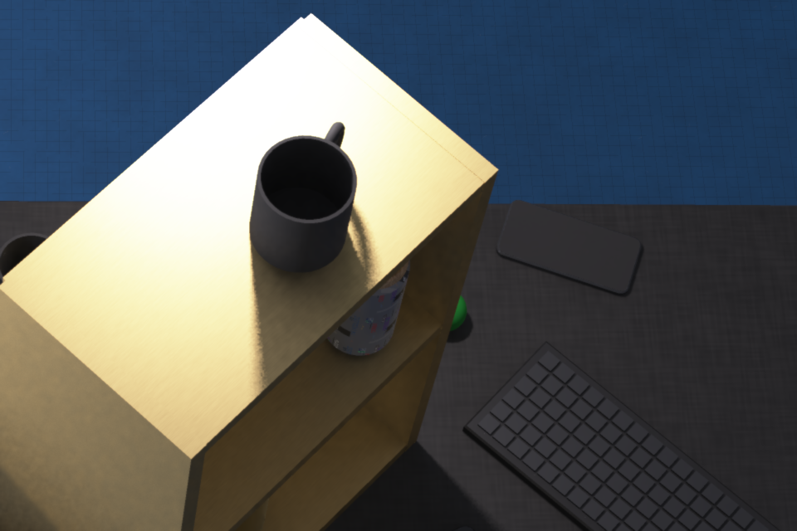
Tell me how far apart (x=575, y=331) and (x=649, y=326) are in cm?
7.7

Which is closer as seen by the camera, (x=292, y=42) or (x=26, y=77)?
(x=292, y=42)

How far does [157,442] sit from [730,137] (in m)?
2.025

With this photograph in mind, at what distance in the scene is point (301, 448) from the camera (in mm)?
2635

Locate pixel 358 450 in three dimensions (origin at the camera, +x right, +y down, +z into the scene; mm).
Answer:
(-39, 180, 2931)

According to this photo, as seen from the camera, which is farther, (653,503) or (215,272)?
(653,503)

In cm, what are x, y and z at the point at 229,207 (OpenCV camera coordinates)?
(-13.7, -4.7, 243.7)

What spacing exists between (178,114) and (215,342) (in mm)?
1805

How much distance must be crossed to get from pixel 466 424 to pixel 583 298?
19.7 cm

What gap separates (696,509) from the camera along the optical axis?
294.5 centimetres

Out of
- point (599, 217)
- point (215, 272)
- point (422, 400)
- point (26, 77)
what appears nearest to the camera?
point (215, 272)

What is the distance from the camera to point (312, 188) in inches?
96.33

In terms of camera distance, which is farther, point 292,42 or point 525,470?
point 525,470

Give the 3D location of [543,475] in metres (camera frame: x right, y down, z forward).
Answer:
(0.142, 0.206, 2.942)

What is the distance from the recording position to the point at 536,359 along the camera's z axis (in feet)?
9.854

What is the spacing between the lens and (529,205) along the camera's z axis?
309.1 centimetres

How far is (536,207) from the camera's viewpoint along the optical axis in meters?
3.091

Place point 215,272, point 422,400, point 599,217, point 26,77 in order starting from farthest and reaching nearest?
point 26,77
point 599,217
point 422,400
point 215,272

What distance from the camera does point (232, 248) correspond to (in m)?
2.420

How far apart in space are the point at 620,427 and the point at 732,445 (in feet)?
0.386

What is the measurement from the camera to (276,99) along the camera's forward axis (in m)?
2.489

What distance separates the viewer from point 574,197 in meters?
4.171

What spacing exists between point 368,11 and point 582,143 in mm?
360
